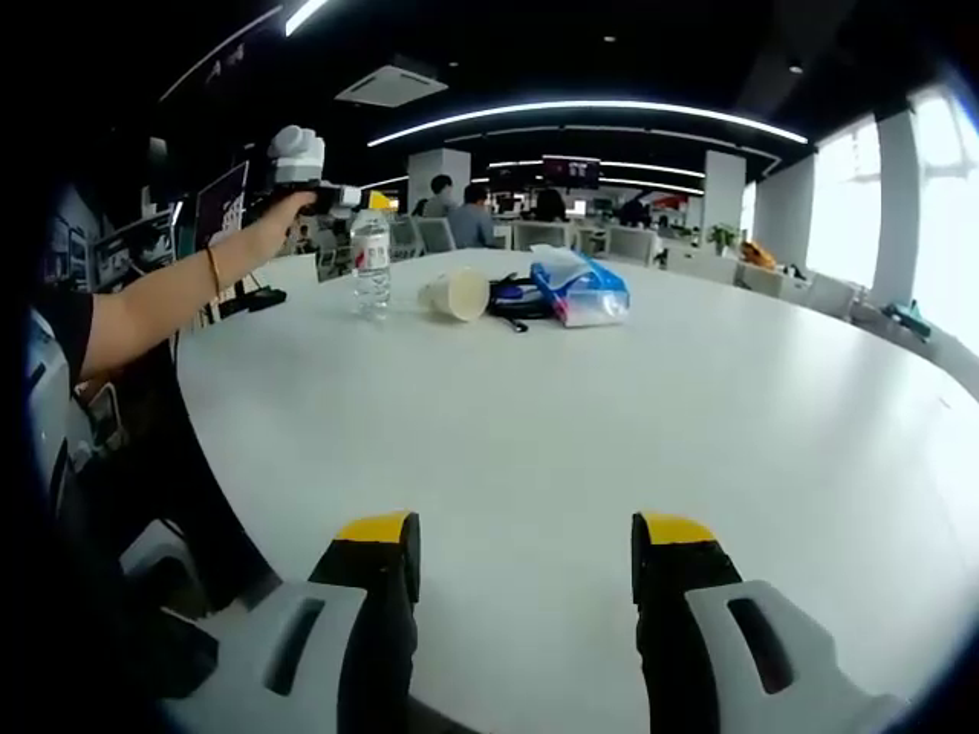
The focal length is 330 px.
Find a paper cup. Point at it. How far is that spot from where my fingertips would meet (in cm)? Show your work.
Where the fingertips would meet: pixel (538, 507), depth ≈ 12.8 cm
Paper cup: pixel (458, 294), depth ≈ 41.3 cm
Ahead = object depth - fingertip depth = 41.3 - 12.8 = 28.5 cm
Right of the fingertips ≈ -8.2 cm
Down from the fingertips ≈ -16.1 cm
Distance = √(ahead² + right² + down²) = √(28.5² + (-8.2)² + (-16.1)²) = 33.7 cm
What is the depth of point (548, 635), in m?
0.104
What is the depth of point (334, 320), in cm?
45.7
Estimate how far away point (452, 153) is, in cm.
512.5
